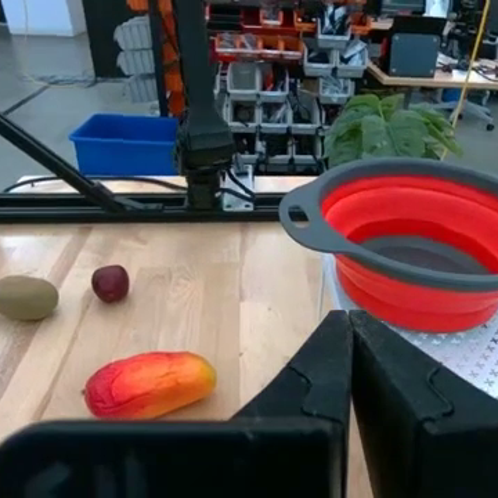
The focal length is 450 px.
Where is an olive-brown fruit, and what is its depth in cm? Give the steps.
Pixel: (21, 295)
Endpoints: (23, 275), (23, 320)
Size in the image = 320 − 275 = 45 px
Physical size ≈ 5.2 cm
Depth = focal length × physical size ÷ size in the image = 450 × 5.2 ÷ 45 = 52.0 cm
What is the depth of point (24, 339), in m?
0.50
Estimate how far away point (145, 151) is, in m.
2.33
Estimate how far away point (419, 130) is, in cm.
57.1
